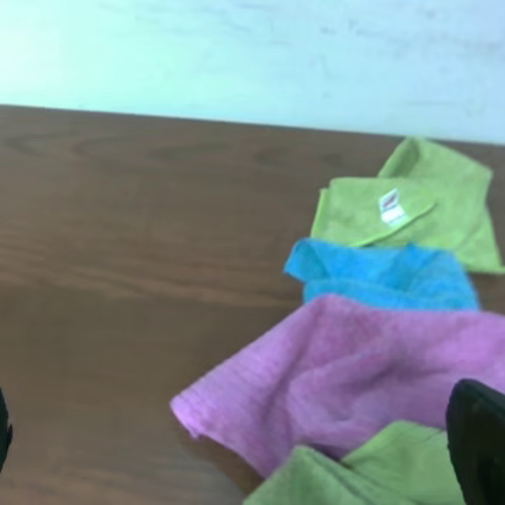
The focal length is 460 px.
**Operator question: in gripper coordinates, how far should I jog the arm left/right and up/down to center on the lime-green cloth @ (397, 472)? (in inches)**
Right by 4.0 inches, down by 6.0 inches.

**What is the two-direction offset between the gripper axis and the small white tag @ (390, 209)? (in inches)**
Right by 6.6 inches, down by 3.1 inches.

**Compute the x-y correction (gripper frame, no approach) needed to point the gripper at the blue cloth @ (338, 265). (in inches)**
Right by 4.2 inches, down by 4.5 inches.

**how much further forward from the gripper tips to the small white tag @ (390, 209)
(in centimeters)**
~35.8 centimeters.

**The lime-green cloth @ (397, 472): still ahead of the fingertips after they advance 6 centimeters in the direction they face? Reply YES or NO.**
YES.

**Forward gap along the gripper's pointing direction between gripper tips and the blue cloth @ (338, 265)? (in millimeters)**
~302 millimeters.

